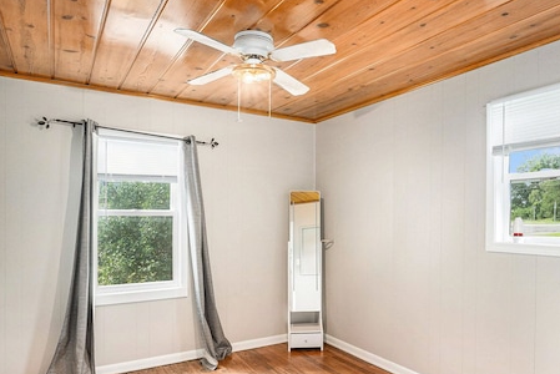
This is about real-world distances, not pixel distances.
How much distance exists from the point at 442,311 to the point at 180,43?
8.64ft

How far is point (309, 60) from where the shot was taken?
9.59 feet

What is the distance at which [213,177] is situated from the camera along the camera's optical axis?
167 inches

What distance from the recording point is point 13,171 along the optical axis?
3459 millimetres

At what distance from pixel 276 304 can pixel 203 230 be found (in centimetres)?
117

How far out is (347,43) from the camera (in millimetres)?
2645

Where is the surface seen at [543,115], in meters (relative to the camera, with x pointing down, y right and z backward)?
(-0.45, 1.64, -2.52)

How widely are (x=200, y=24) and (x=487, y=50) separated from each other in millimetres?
1799

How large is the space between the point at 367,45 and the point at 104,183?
2540 mm

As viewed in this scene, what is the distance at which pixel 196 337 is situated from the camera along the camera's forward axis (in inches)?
159

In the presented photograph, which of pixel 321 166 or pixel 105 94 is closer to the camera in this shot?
pixel 105 94

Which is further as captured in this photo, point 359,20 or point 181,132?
point 181,132

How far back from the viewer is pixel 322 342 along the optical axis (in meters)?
4.18

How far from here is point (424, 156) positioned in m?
3.33

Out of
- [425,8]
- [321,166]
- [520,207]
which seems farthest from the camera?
[321,166]

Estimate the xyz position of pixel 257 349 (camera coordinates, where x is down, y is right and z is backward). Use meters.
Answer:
(1.66, -0.22, -4.25)

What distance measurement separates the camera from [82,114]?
12.3 ft

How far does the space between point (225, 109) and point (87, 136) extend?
130 centimetres

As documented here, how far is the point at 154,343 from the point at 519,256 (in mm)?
3127

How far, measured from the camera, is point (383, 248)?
3.71 m

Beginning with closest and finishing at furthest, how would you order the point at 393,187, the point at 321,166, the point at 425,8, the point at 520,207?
the point at 425,8
the point at 520,207
the point at 393,187
the point at 321,166

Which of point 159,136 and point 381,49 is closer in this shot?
point 381,49

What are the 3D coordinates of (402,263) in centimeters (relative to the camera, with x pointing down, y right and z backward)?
(65, 104, -349)
